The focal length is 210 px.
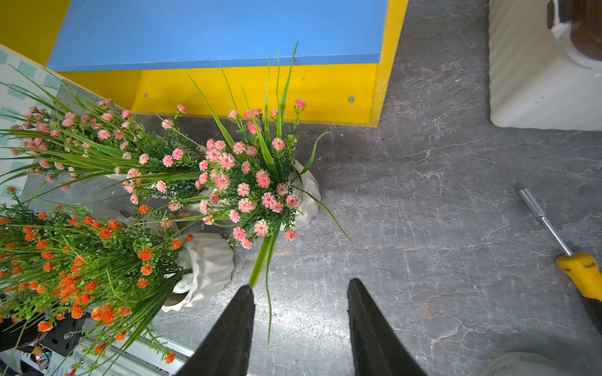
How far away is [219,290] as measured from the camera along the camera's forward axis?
0.32 metres

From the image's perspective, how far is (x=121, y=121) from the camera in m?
0.24

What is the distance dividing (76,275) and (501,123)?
477mm

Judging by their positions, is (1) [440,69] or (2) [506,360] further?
(1) [440,69]

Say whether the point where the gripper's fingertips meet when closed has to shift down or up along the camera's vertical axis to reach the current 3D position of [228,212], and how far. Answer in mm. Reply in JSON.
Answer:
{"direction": "up", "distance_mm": 25}

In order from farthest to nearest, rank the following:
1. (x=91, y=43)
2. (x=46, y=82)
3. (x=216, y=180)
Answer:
(x=46, y=82)
(x=91, y=43)
(x=216, y=180)

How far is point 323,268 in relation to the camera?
30.1cm

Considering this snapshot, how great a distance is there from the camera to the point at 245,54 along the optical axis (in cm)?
22.8

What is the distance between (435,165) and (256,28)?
10.89 inches

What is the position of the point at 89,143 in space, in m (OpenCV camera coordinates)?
(-0.218, -0.037, 0.222)

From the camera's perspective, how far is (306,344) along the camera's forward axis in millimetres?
288

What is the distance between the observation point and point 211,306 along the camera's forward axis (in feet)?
1.10

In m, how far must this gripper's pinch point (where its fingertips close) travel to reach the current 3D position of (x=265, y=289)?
0.25

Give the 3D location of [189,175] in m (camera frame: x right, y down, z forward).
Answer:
(-0.112, -0.007, 0.221)

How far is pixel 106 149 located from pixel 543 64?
1.421 ft

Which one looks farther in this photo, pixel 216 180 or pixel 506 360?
pixel 506 360

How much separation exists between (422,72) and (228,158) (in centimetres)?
32.5

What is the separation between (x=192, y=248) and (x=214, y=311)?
12.6cm

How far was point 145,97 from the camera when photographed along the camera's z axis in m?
0.45

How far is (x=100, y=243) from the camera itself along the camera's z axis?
0.24 metres

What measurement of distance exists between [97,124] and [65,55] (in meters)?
0.19

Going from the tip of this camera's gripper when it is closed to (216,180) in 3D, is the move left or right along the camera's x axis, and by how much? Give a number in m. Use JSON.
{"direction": "left", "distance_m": 0.054}

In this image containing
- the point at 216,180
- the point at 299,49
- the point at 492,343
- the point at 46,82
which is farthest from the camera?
the point at 46,82

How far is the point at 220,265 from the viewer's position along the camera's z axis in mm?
304

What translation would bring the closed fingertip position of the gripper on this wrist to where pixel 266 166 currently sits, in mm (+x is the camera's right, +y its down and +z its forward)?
(-30, -65, 114)

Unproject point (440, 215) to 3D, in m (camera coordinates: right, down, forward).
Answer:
(0.189, 0.041, 0.275)

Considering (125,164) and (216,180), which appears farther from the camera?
(125,164)
